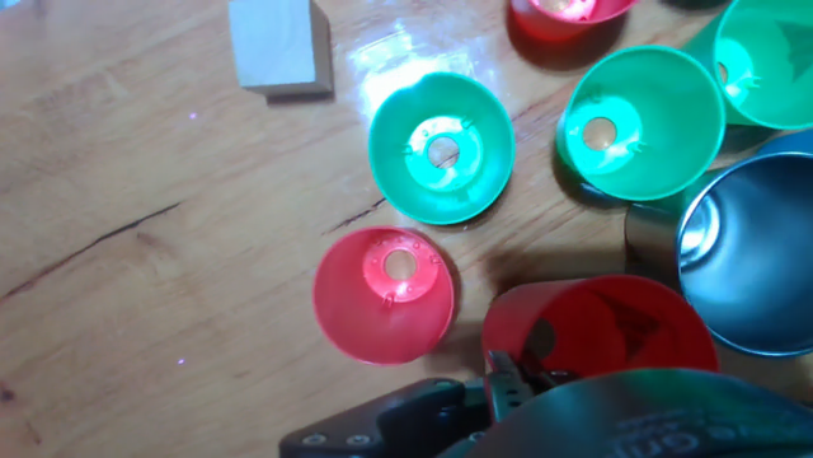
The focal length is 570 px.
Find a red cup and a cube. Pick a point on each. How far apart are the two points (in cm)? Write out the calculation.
Red cup: pixel (382, 313), depth ≈ 37.9 cm
Cube: pixel (281, 27), depth ≈ 33.2 cm
Gap across the image ≈ 18.0 cm
Depth gap = 37.9 − 33.2 = 4.7 cm
Total distance = √(gap across the image² + depth gap²) = √(18.0² + 4.7²) = 18.6 cm
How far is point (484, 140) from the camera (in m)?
0.374
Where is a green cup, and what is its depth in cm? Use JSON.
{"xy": [648, 90], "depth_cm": 33.8}
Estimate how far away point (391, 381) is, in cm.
40.6
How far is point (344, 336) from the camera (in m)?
0.321
